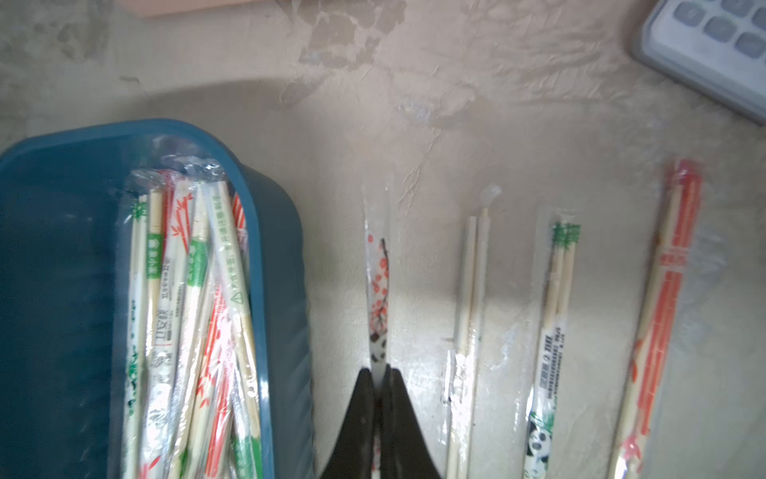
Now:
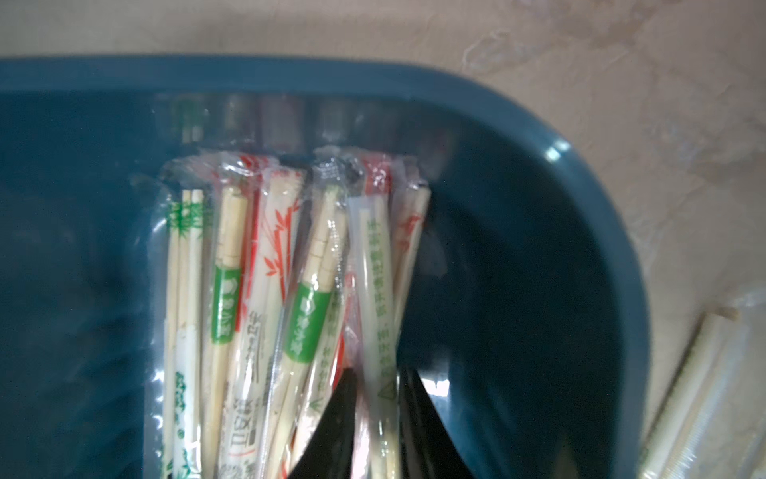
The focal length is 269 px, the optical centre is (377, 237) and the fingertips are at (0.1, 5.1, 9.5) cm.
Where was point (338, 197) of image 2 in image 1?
[201, 186]
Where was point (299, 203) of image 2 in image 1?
[191, 194]
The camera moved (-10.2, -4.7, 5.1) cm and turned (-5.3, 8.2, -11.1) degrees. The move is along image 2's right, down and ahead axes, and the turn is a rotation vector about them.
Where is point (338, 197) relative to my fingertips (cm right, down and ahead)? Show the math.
Match in image 1: (201, 186)
Lens distortion: small
With the camera's turn undone = (201, 186) rotated by (5.3, -8.2, 11.1) degrees = (152, 110)
Shift in x = 152 − 338 = -186 px
Pixels from centre = 152 − 377 = -225 px
Depth = (focal length × move right − pixels from centre × move ahead) / shift = (269 × (-10.2) − (-225) × 5.1) / (-186) = (-2743.8 − (-1147.5)) / (-186) = -1596.3 / (-186) = 8.6 cm
Right of the camera = (x − centre x) × depth / focal length = (338 − 377) × 8.6 / 269 = -1.2 cm
Down from the camera = (y − centre y) × depth / focal length = (197 − 237) × 8.6 / 269 = -1.3 cm
From the fingertips = (right, down, depth) − fingertips = (-1.2, -1.3, 8.6) − (0.1, 5.1, 9.5) = (-1.3, -6.4, -0.9) cm
Would the fingertips close on that exact spot? no
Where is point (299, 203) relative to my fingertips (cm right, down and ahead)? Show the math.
Match in image 1: (191, 194)
Lens distortion: small
With the camera's turn undone = (191, 194) rotated by (5.3, -8.2, 11.1) degrees = (138, 116)
Shift in x = 138 − 299 = -161 px
Pixels from centre = 138 − 377 = -239 px
Depth = (focal length × move right − pixels from centre × move ahead) / shift = (269 × (-10.2) − (-239) × 5.1) / (-161) = (-2743.8 − (-1218.9)) / (-161) = -1524.9 / (-161) = 9.5 cm
Right of the camera = (x − centre x) × depth / focal length = (299 − 377) × 9.5 / 269 = -2.8 cm
Down from the camera = (y − centre y) × depth / focal length = (203 − 237) × 9.5 / 269 = -1.2 cm
From the fingertips = (right, down, depth) − fingertips = (-2.8, -1.2, 9.5) − (0.1, 5.1, 9.5) = (-2.9, -6.3, 0.0) cm
Would the fingertips close on that exact spot? no
